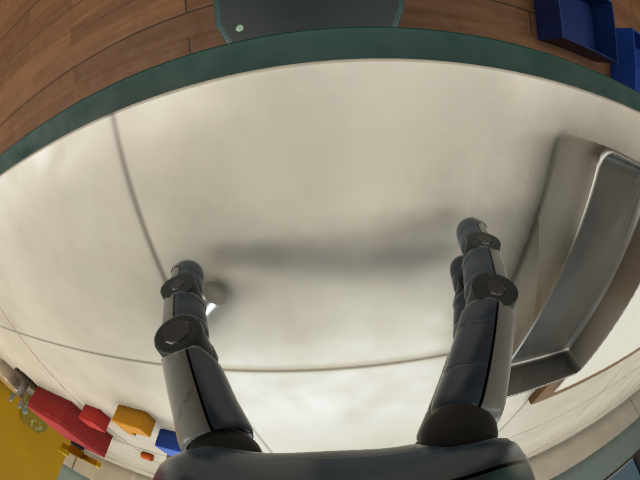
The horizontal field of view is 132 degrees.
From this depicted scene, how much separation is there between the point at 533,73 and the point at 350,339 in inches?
9.27

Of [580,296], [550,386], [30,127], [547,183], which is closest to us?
[547,183]

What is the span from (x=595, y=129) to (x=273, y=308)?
9.02 inches

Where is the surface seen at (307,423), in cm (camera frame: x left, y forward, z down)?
(1.3, 23.9, 18.5)

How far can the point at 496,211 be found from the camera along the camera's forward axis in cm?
12.8

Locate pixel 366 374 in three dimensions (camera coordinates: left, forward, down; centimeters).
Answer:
(-3.5, 19.3, 10.2)

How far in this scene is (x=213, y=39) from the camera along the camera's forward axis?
767mm

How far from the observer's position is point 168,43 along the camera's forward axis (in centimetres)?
75.6

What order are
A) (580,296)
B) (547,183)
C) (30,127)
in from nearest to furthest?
1. (547,183)
2. (580,296)
3. (30,127)

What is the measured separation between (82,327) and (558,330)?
435 mm

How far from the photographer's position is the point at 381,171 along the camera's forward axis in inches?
4.70

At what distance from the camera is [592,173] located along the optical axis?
0.268ft

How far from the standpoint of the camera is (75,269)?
148 mm

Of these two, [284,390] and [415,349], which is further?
[284,390]

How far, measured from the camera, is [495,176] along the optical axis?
11.9 cm

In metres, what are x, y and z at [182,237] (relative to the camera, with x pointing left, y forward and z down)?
(0.073, 0.136, -0.001)

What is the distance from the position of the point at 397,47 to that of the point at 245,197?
0.130m

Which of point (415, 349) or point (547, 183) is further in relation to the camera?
point (415, 349)

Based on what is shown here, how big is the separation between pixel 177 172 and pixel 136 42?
1170 mm

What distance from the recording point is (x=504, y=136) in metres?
0.108

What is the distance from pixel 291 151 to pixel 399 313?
11.2cm

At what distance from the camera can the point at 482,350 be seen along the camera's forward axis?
5.0 cm

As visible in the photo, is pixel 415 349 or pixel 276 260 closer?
pixel 276 260
